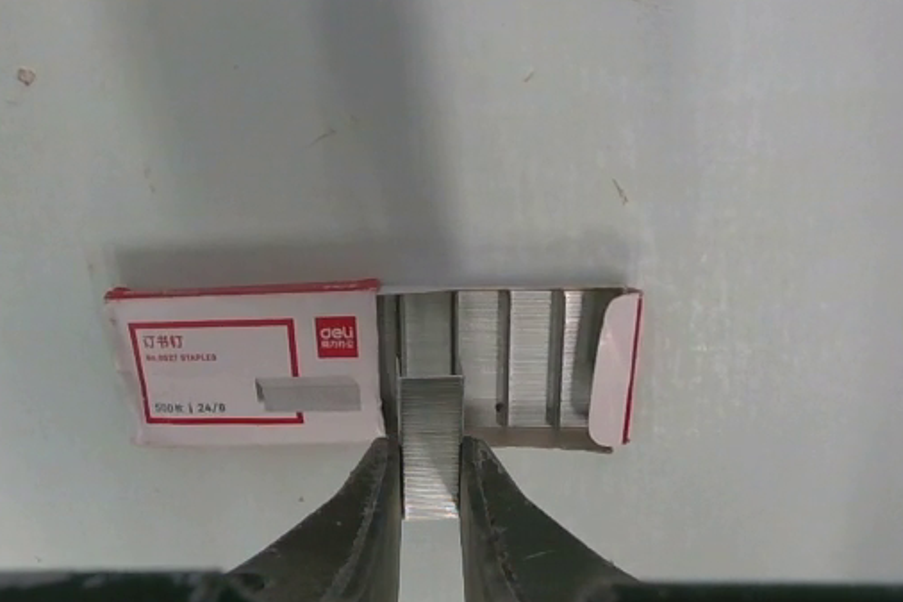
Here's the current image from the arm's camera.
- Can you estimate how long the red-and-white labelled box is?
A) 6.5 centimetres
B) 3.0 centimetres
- A
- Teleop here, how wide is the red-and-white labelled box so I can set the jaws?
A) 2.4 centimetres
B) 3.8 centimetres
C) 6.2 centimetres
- B
